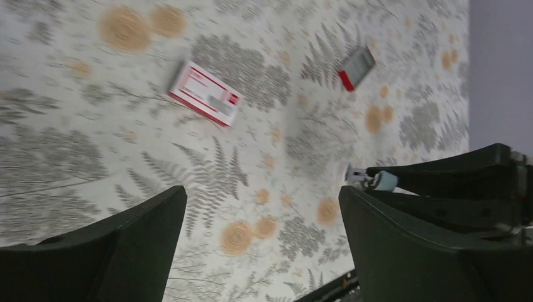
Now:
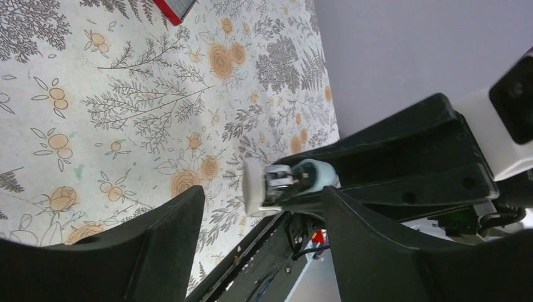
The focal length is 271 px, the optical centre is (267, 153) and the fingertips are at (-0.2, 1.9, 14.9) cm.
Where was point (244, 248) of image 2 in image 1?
[353, 276]
